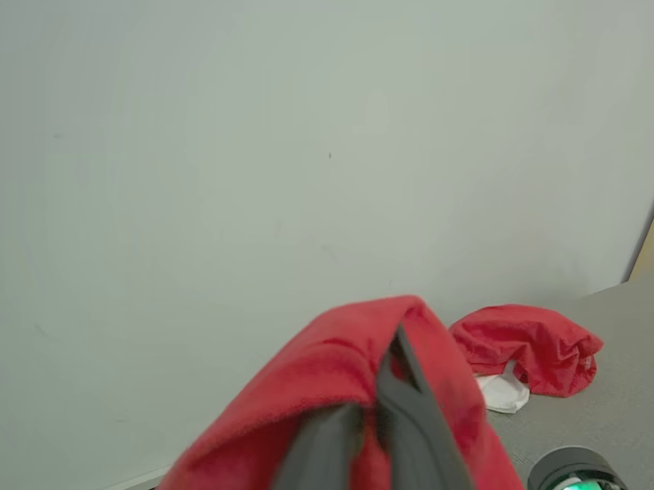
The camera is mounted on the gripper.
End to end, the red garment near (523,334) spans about 204mm.
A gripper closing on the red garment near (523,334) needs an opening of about 97mm.
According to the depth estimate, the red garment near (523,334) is 581mm from the camera.
